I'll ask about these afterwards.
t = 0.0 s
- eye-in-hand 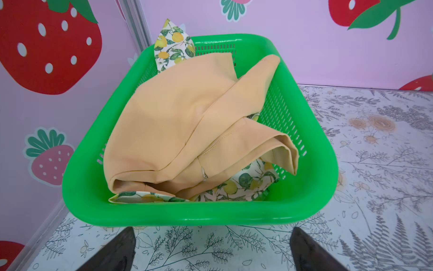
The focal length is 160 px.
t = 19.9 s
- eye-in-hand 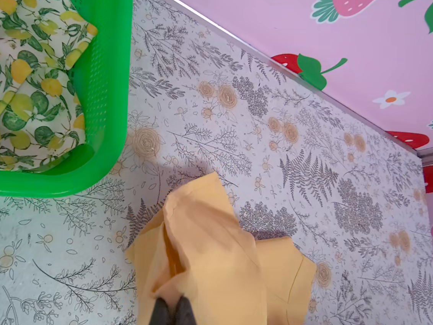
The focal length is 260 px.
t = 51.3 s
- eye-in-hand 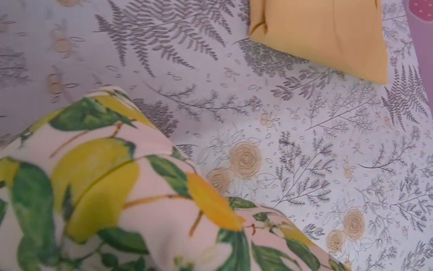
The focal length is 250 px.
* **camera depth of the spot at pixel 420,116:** 39 centimetres
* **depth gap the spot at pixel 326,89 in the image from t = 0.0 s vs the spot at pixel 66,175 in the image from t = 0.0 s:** 21 centimetres
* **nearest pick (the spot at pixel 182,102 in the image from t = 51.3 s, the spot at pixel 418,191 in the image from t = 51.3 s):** the spot at pixel 182,102 in the image from t = 51.3 s
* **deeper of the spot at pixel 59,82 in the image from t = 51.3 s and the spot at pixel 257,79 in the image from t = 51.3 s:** the spot at pixel 257,79 in the image from t = 51.3 s
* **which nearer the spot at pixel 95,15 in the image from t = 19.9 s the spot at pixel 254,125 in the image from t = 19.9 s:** the spot at pixel 95,15 in the image from t = 19.9 s
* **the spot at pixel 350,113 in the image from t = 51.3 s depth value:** 34 centimetres
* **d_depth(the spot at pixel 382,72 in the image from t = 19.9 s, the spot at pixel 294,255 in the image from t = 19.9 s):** 15 centimetres
